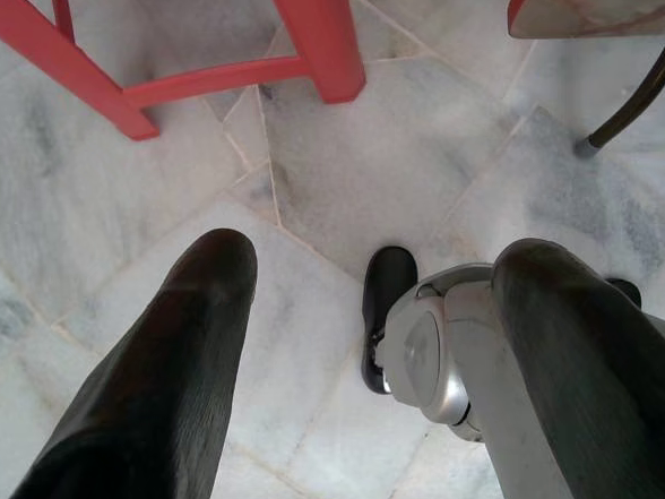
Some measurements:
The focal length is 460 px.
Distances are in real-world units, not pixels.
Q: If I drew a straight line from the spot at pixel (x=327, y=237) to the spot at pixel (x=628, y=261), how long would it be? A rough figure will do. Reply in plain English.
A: Approximately 0.42 m.
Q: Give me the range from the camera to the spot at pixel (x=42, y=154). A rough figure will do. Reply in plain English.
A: It's roughly 0.65 m from the lens.
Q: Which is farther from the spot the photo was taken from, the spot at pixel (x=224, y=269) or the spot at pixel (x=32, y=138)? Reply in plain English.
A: Farther: the spot at pixel (x=32, y=138)
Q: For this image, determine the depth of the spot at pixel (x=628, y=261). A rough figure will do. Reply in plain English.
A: Looks like 0.62 m.
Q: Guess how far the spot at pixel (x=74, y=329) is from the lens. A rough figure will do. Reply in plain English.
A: Looks like 0.66 m.
